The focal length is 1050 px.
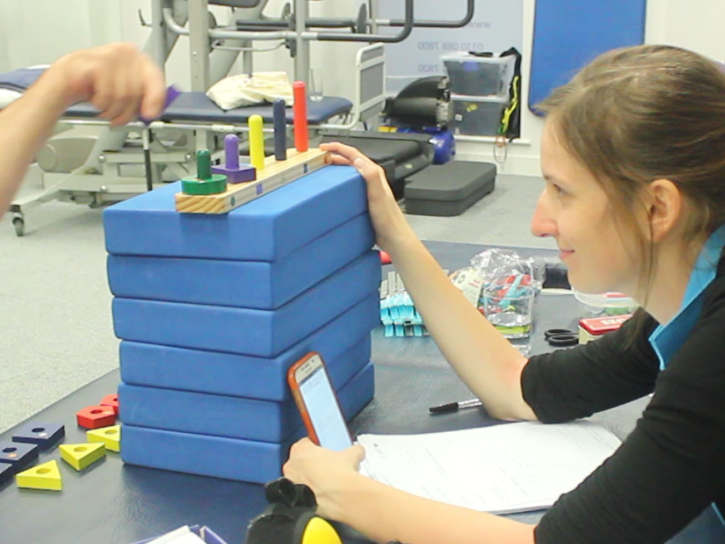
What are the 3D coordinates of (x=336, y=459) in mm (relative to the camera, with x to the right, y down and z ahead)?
(-28, 205, 1143)

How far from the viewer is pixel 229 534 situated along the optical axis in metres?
1.09

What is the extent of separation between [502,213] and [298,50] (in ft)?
3.87

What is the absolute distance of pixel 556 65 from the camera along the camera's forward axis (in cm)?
556

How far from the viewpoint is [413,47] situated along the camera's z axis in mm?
6221

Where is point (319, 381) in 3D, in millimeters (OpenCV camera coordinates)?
(-51, 129, 1239)

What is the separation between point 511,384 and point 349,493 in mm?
376

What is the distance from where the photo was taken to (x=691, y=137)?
101 centimetres

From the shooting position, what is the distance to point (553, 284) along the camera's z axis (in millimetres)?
1980

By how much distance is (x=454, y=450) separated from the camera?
1.28 metres

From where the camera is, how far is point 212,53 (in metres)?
5.50

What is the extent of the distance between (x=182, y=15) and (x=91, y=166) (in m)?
0.85

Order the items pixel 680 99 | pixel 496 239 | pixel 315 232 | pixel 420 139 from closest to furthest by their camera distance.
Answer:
1. pixel 680 99
2. pixel 315 232
3. pixel 496 239
4. pixel 420 139

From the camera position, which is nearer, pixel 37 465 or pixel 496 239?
pixel 37 465

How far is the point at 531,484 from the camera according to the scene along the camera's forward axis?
119cm

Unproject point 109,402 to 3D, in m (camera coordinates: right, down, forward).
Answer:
(-0.34, 0.18, 1.42)

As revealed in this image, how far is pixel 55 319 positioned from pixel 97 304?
0.18 meters

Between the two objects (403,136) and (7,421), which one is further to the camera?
(403,136)

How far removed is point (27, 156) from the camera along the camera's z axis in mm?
1069

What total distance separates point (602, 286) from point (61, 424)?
2.34ft

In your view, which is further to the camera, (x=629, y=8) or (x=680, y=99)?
(x=629, y=8)

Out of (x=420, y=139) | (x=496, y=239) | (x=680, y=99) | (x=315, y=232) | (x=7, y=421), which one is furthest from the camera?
(x=420, y=139)

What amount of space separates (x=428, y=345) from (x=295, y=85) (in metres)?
0.49
